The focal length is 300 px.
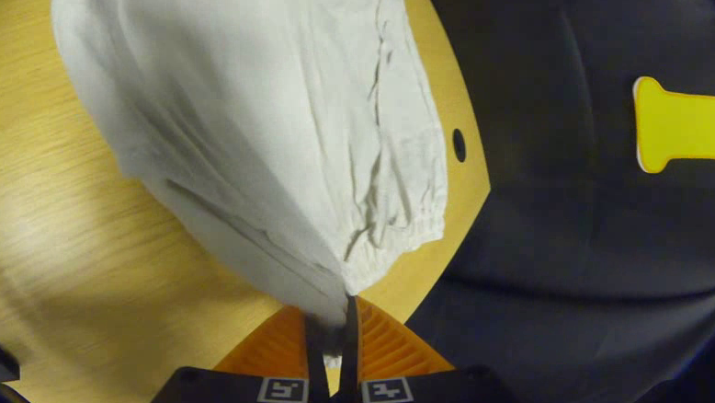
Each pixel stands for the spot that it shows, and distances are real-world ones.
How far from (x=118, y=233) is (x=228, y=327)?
0.287ft

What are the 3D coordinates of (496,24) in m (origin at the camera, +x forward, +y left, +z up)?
(0.375, -0.250, 0.329)

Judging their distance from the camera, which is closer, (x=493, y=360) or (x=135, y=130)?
(x=135, y=130)

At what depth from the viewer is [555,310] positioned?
0.444 metres

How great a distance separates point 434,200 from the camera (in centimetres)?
29.3

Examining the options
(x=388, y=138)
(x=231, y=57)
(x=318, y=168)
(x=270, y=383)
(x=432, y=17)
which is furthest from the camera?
(x=432, y=17)

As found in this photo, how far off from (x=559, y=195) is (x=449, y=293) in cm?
31.2

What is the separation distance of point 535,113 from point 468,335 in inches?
18.71

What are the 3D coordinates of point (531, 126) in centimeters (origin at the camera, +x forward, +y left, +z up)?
(43.8, -31.1, 13.9)

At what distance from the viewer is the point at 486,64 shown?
1.444 feet

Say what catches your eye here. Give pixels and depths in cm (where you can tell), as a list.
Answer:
- gathered elastic waist [397, 239]: 25.2 cm
- table [16, 184]

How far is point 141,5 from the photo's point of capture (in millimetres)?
93

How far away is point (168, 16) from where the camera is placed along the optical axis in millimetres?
107

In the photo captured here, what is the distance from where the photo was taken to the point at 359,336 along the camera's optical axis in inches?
4.28

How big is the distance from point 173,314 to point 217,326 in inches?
1.09

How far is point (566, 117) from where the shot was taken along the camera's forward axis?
14.87 inches

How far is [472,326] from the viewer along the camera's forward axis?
1.658ft

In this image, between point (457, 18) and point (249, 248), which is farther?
point (457, 18)
